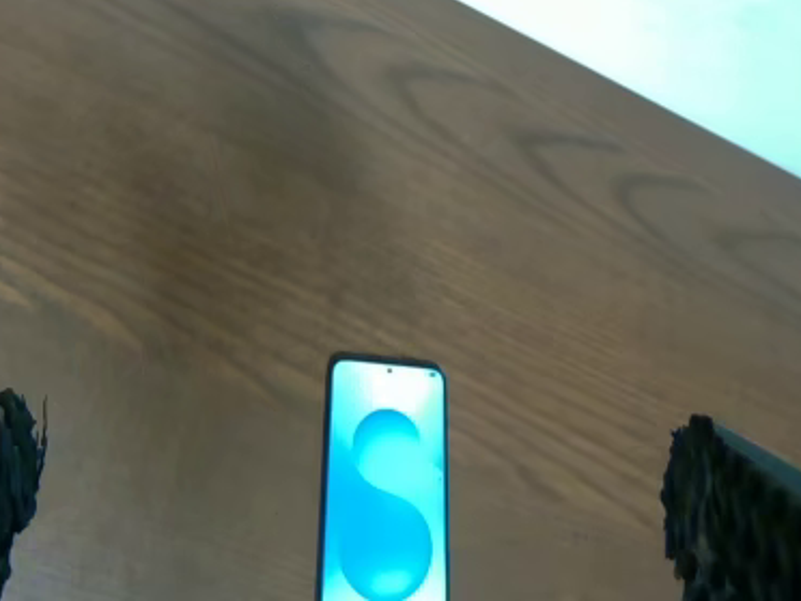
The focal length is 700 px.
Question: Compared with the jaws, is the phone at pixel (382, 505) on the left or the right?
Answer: Right

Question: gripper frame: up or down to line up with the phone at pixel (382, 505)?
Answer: Down

